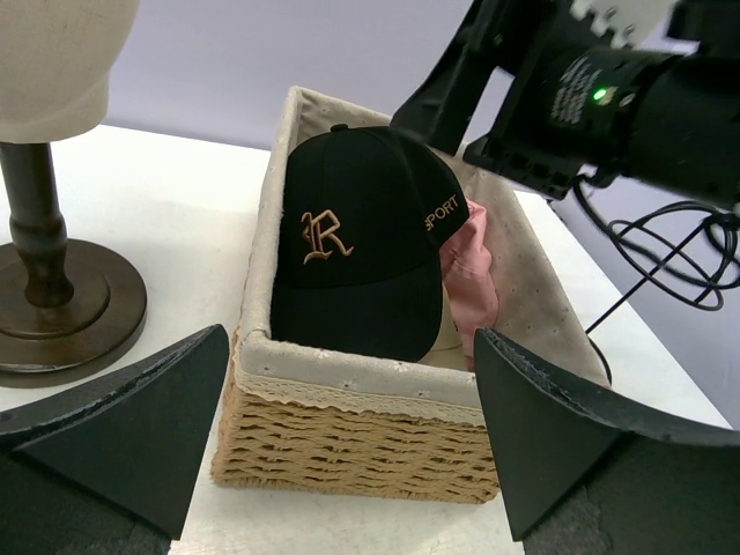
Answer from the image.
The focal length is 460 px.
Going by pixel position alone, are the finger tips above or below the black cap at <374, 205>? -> In the photo, the finger tips are below the black cap at <374, 205>.
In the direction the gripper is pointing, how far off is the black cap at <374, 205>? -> Still 190 mm.
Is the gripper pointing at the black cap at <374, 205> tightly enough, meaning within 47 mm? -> No.
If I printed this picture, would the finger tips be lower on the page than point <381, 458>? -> No.
